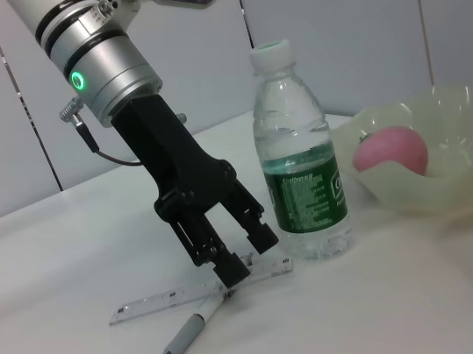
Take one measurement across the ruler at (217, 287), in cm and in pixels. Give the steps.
Real size ≈ 15.9 cm
Endpoints: (109, 320), (291, 265)
Size in the image = √((291 − 109)² + (320 − 265)²) = 190 px
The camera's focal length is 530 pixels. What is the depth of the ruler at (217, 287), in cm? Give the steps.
Depth = focal length × real size / size in the image = 530 × 15.9 / 190 = 44.4 cm
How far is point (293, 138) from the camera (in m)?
0.41
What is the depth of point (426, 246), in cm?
41.2
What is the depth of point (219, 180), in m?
0.37
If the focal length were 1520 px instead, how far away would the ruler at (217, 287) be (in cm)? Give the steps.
Depth = focal length × real size / size in the image = 1520 × 15.9 / 190 = 127.2 cm
